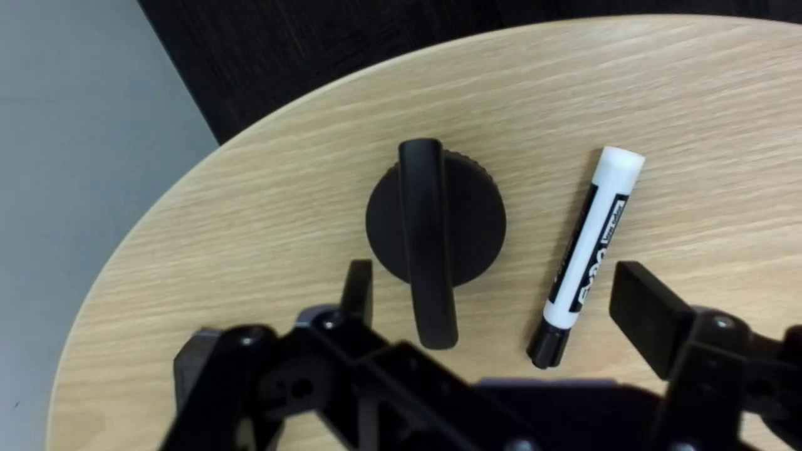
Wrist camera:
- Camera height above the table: 23.1 cm
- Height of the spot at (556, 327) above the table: 1.5 cm
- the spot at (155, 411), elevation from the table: 0.0 cm
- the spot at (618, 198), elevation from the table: 1.7 cm
